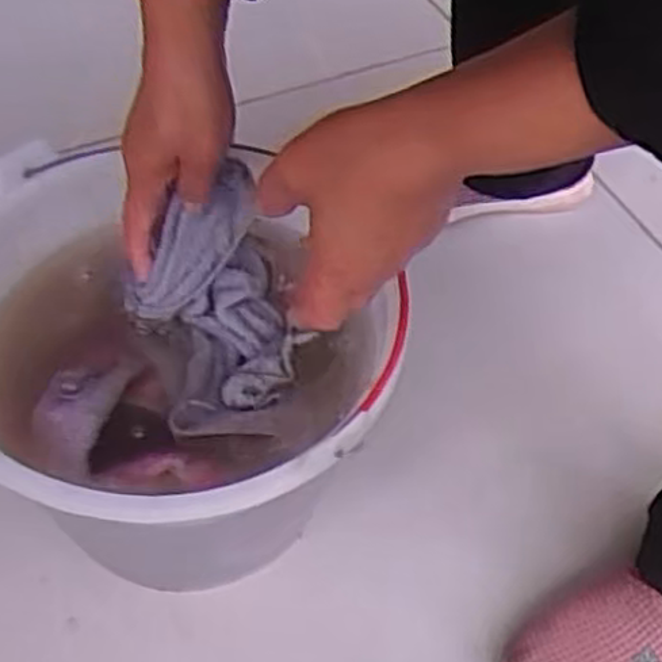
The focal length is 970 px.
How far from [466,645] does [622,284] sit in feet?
1.25

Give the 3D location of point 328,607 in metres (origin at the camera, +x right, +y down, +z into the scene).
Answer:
(-0.002, 0.199, 0.695)

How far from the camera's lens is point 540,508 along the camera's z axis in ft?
2.43

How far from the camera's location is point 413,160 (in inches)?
16.10

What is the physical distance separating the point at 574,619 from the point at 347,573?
0.17 metres

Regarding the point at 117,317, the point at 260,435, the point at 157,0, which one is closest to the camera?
the point at 157,0

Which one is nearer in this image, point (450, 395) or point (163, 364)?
point (163, 364)

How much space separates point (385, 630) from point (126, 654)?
0.18 meters

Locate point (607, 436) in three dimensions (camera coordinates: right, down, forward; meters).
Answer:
(0.228, 0.087, 0.798)

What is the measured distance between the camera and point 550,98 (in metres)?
0.37

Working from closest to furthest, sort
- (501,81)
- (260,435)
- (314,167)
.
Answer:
(501,81), (314,167), (260,435)

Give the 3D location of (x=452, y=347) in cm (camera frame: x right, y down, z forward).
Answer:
(10.4, 1.4, 82.7)

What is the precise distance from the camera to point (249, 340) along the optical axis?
0.65m

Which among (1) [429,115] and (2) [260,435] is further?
(2) [260,435]

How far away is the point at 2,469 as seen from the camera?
1.694 ft

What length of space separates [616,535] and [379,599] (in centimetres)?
18.9

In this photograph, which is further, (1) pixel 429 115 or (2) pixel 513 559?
(2) pixel 513 559

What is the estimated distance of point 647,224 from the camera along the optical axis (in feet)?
3.01

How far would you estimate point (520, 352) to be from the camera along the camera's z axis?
2.750 ft

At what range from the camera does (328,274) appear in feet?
1.49

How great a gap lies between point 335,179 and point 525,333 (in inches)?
18.43

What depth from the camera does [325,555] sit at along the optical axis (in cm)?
71.6

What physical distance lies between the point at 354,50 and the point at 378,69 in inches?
1.36
